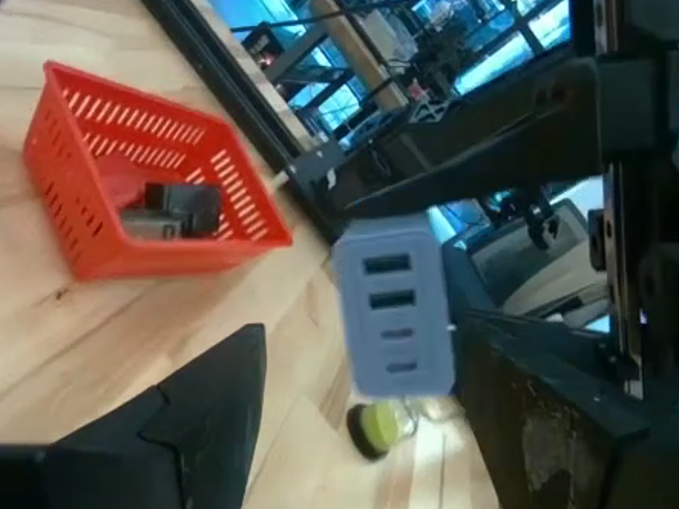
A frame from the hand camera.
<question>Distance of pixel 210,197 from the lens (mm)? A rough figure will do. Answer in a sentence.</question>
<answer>Pixel 210,197 sits 352 millimeters from the camera.</answer>
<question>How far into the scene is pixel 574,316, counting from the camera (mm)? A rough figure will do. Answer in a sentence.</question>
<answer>In camera coordinates, pixel 574,316 has a depth of 2484 millimeters.</answer>
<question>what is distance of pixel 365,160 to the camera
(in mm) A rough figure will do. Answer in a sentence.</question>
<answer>Looking through the camera, pixel 365,160 is about 523 millimeters away.</answer>
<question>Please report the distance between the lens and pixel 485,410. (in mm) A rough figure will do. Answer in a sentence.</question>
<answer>The depth of pixel 485,410 is 92 millimeters.</answer>
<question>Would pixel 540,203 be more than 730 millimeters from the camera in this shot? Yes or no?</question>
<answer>yes</answer>
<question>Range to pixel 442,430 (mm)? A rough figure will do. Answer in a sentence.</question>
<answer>Relative to the camera, pixel 442,430 sits at a depth of 521 millimeters.</answer>
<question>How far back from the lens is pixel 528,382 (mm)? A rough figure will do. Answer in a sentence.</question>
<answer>Pixel 528,382 is at a depth of 77 millimeters.</answer>
